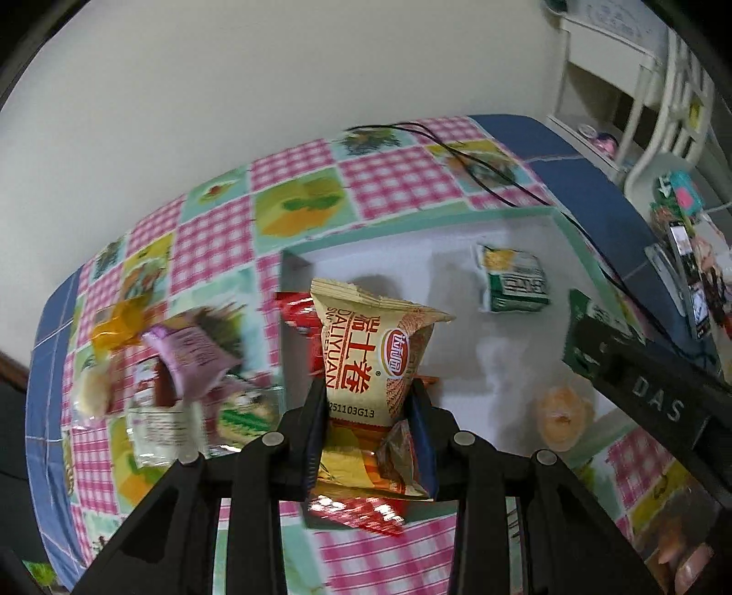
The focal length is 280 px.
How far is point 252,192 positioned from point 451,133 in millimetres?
309

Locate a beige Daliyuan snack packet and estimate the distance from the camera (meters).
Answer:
(373, 357), 0.101 meters

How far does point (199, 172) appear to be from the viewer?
356mm

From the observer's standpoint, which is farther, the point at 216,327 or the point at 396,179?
the point at 396,179

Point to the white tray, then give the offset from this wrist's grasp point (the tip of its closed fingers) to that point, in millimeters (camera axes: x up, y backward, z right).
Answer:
[411, 233], offset (111, -123, 44)

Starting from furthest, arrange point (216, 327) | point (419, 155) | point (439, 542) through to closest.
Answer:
point (419, 155), point (216, 327), point (439, 542)

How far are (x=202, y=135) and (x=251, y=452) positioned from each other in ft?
1.49

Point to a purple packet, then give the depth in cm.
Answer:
[192,357], 19.9 cm

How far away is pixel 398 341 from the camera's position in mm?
101

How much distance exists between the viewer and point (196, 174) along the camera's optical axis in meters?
0.35

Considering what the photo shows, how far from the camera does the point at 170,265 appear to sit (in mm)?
297

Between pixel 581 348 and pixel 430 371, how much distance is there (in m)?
0.11

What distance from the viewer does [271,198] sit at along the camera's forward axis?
31.9 centimetres

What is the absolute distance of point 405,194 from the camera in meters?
0.30

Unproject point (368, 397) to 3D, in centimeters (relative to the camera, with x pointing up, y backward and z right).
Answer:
(-2.9, -9.7, 0.1)

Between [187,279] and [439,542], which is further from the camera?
[187,279]

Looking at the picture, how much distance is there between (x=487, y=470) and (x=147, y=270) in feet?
1.39

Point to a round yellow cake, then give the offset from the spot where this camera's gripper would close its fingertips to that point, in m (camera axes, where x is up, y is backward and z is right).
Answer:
[562,414], offset (-0.034, -0.020, 0.138)

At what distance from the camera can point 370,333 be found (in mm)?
104

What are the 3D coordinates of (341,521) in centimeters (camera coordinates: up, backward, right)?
(-12.8, -14.1, -1.4)

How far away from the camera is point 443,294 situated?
23.5cm
